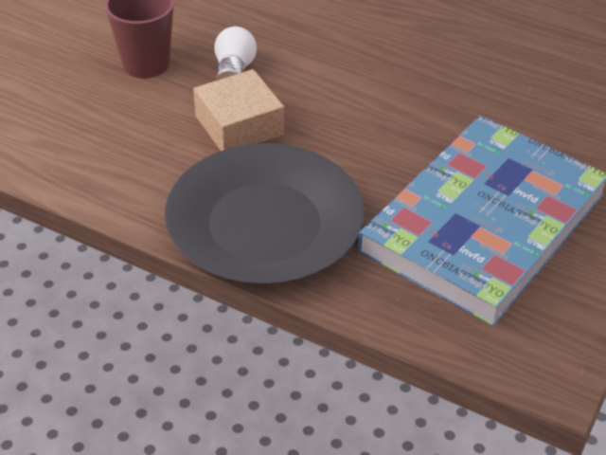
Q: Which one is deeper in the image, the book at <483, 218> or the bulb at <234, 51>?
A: the bulb
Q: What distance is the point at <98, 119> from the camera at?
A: 109.4 cm
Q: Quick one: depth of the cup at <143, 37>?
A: 109.5 cm
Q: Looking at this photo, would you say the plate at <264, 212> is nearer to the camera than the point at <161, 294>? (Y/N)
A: Y
